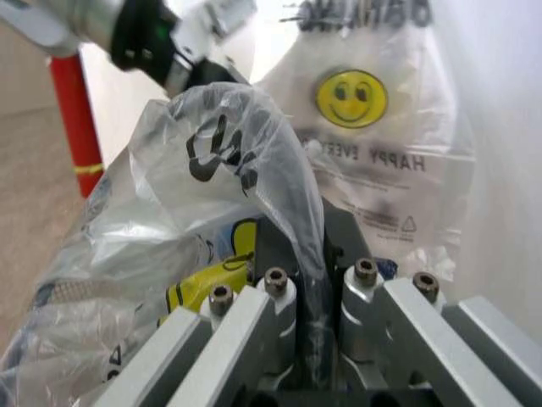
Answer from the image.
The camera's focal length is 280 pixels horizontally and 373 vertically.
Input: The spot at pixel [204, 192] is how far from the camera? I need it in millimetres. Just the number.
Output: 131
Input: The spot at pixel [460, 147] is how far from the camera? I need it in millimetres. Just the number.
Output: 321
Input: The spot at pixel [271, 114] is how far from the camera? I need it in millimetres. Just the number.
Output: 105
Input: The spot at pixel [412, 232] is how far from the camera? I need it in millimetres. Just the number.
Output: 361
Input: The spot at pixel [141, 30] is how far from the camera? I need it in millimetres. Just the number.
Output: 237
